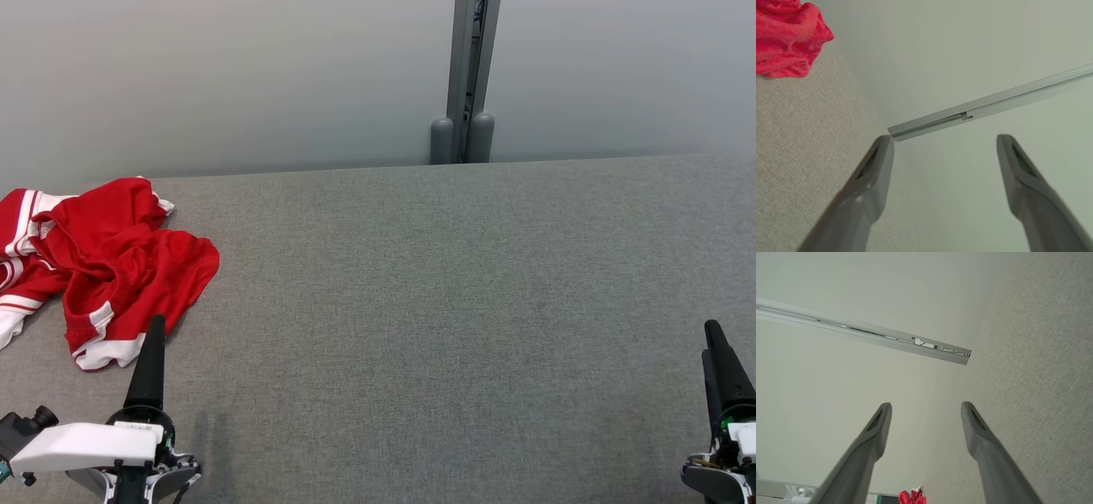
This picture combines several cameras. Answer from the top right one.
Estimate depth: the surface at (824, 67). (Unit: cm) 33.6 centimetres
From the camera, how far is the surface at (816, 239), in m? 0.067 metres
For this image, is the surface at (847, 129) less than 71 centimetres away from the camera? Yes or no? yes
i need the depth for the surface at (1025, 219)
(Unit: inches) 2.9 inches
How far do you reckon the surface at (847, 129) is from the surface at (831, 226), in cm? 27.6 centimetres
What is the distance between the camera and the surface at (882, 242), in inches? 12.7 inches
